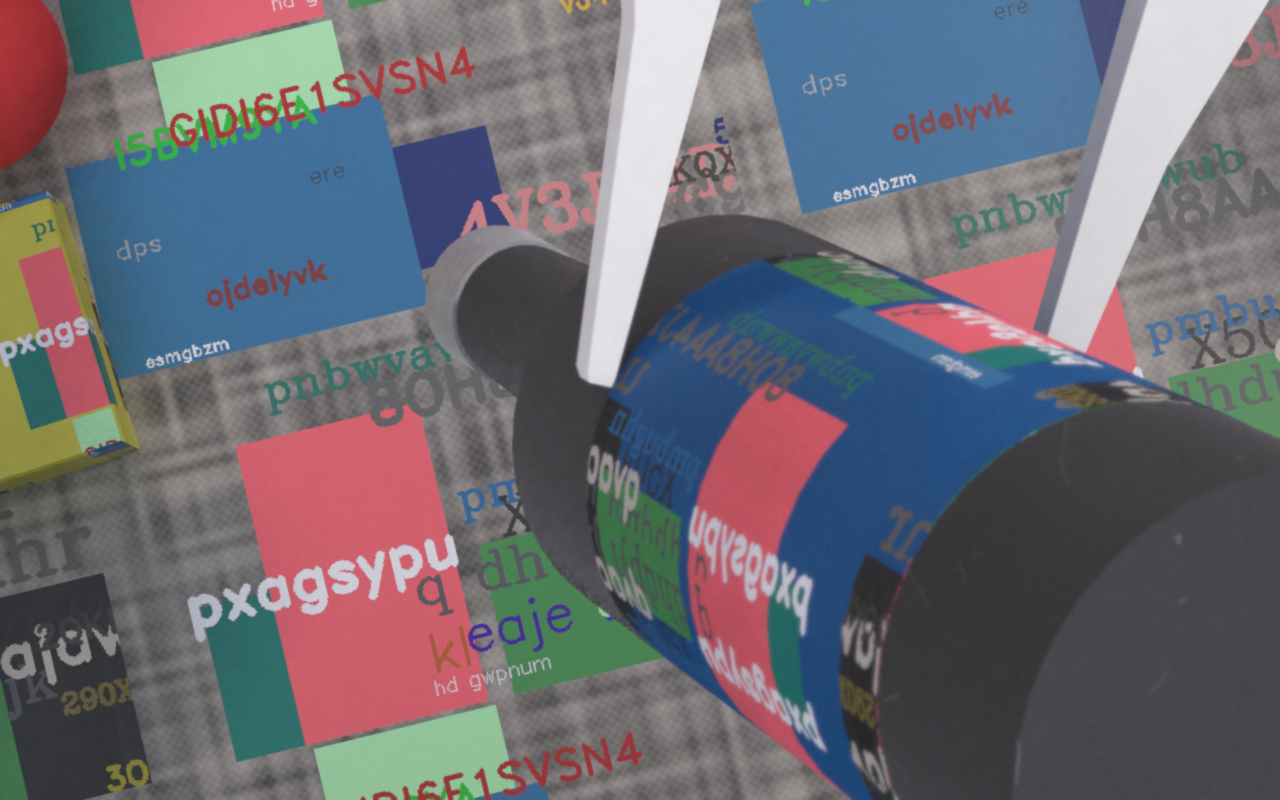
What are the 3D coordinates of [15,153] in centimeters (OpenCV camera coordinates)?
(-16.2, -6.4, 93.5)

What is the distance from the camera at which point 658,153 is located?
0.58 m

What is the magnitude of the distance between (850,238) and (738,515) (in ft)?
1.43

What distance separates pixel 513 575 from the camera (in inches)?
37.77

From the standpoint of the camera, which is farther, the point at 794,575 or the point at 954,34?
the point at 954,34

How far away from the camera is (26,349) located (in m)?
0.94

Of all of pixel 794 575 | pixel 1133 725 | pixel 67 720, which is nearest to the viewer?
pixel 1133 725

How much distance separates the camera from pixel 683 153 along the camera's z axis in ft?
3.18

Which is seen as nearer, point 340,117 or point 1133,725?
point 1133,725

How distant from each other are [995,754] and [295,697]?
0.52 metres

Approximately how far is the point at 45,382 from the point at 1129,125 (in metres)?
0.40

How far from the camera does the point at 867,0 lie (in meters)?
0.97

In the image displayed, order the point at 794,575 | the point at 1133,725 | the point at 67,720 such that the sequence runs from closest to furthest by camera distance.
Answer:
the point at 1133,725
the point at 794,575
the point at 67,720

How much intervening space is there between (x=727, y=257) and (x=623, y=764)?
1.231ft

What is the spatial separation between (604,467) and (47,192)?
0.39 m

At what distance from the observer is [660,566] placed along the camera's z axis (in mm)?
565

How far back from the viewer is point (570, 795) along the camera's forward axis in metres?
0.95

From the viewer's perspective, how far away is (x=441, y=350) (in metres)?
0.96

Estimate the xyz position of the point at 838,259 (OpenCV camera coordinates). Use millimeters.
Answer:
(33, -23, 593)

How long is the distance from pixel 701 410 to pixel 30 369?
1.343ft

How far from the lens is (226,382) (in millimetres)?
963

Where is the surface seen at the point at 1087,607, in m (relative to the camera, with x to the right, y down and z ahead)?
(0.057, 0.026, 0.456)
